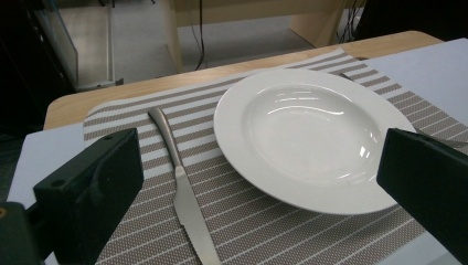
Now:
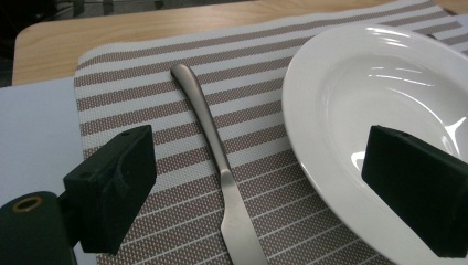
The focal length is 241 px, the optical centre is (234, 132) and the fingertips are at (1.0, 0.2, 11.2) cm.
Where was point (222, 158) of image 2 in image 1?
[178, 160]
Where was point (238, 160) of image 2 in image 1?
[190, 161]
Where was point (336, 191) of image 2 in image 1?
[247, 167]
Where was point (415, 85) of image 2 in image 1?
[307, 100]
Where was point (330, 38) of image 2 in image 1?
[250, 79]
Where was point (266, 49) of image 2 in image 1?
[217, 94]
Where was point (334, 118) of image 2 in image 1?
[257, 130]
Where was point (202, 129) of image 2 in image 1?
[166, 145]
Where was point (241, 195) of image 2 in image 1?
[189, 182]
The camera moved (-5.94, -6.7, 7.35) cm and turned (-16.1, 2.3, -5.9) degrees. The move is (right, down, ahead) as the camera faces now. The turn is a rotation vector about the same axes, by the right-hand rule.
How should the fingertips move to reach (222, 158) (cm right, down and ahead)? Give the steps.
Match in image 1: (178, 160)
Lens distortion: small
With the camera's turn undone = (178, 160) rotated by (16.1, -2.3, 5.9) degrees = (168, 85)
Shift in y = 85 - 158 = -73 px
Pixels from centre = 85 - 132 = -47 px
Depth = (focal length · move down - pixels from centre · move ahead) / shift = (241 · (-6.7) - (-47) · 7.35) / (-73) = (-1614.7 - (-345.45)) / (-73) = -1269.25 / (-73) = 17.4 cm
Right of the camera = (x - centre x) · depth / focal length = (222 - 234) · 17.4 / 241 = -0.9 cm
Down from the camera = (y - centre y) · depth / focal length = (158 - 132) · 17.4 / 241 = 1.9 cm
Offset = (right, down, depth) - fingertips = (-0.9, 1.9, 17.4) - (1.0, 0.2, 11.2) = (-1.9, 1.7, 6.2) cm
Between the fingers? no
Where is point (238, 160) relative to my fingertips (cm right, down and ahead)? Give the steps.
Match in image 1: (190, 161)
Lens distortion: small
With the camera's turn undone = (190, 161) rotated by (16.1, -2.3, 5.9) degrees = (180, 88)
Shift in y = 88 - 160 = -72 px
Pixels from centre = 88 - 132 = -44 px
Depth = (focal length · move down - pixels from centre · move ahead) / shift = (241 · (-6.7) - (-44) · 7.35) / (-72) = (-1614.7 - (-323.4)) / (-72) = -1291.3 / (-72) = 17.9 cm
Right of the camera = (x - centre x) · depth / focal length = (238 - 234) · 17.9 / 241 = 0.3 cm
Down from the camera = (y - centre y) · depth / focal length = (160 - 132) · 17.9 / 241 = 2.1 cm
Offset = (right, down, depth) - fingertips = (0.3, 2.1, 17.9) - (1.0, 0.2, 11.2) = (-0.7, 1.9, 6.7) cm
Between the fingers? no
